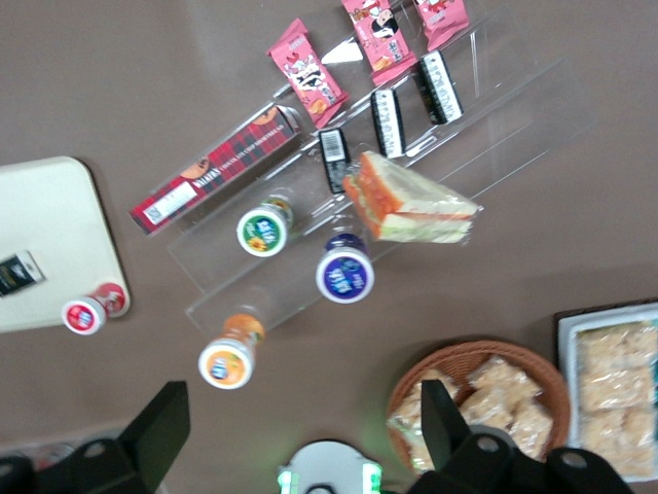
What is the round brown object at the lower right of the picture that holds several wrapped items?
It is a woven basket.
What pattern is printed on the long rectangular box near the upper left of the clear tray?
The box has a red and dark plaid pattern.
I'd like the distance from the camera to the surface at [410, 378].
About 620 millimeters.
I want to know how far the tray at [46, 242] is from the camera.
About 641 millimeters.
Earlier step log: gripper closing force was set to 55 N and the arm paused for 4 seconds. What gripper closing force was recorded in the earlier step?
55 N
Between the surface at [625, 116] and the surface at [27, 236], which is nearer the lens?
The surface at [625, 116].
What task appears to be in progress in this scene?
A robot appears to be sorting or moving packaged goods between the trays on the table.
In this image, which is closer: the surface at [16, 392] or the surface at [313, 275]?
The surface at [313, 275].
